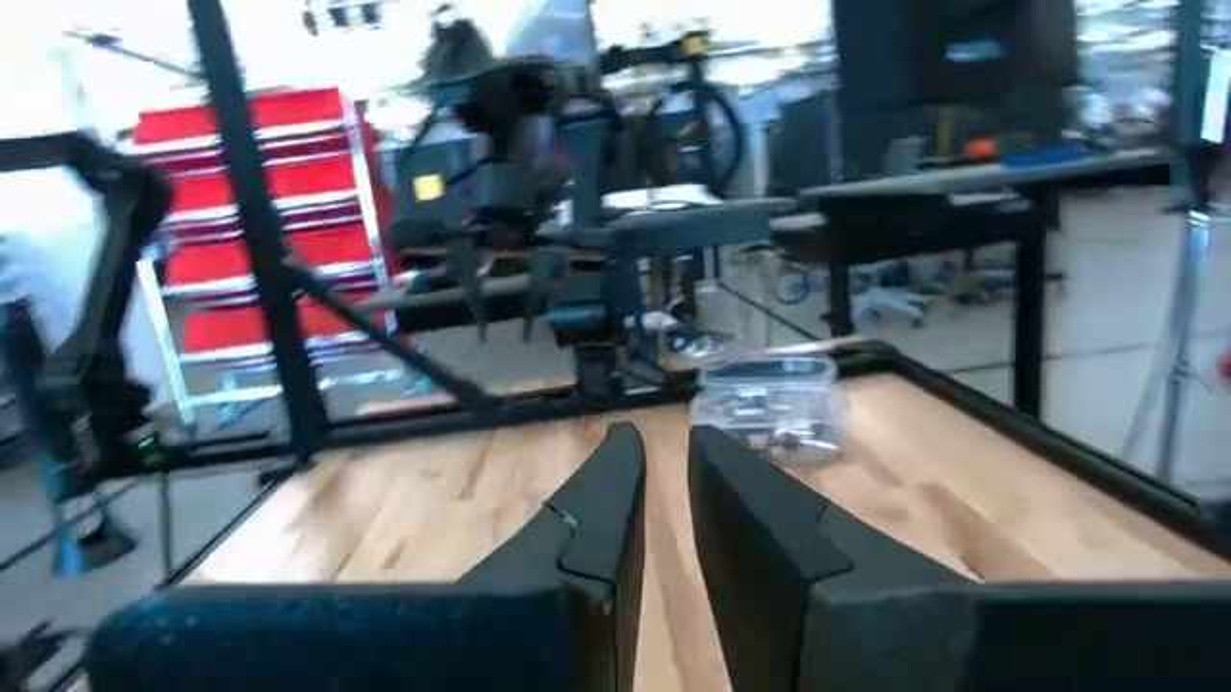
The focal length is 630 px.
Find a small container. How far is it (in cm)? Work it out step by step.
Pixel: (772, 396)
Endpoints: (691, 409), (847, 409)
Span in the image = 847 - 691 = 156 px
Physical span ≈ 15.9 cm
Distance from the camera = focal length · physical span / span in the image = 630 · 15.9 / 156 = 64.2 cm
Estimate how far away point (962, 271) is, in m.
4.032
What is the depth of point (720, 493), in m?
0.086
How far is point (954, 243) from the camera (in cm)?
135.5
